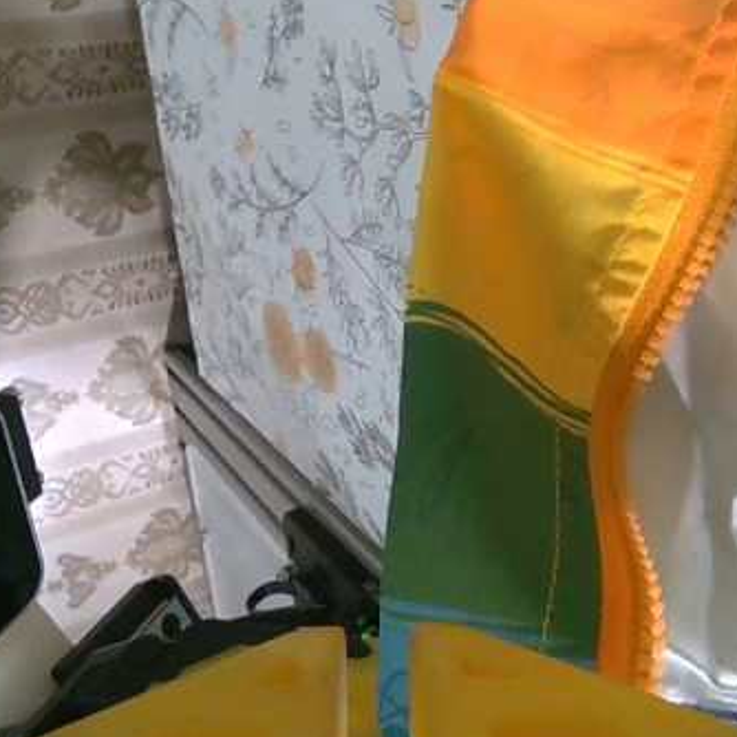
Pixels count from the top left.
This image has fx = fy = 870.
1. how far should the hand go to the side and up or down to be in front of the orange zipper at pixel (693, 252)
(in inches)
2.3 right and 0.8 up
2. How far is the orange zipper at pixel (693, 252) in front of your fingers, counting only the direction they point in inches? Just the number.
3.0
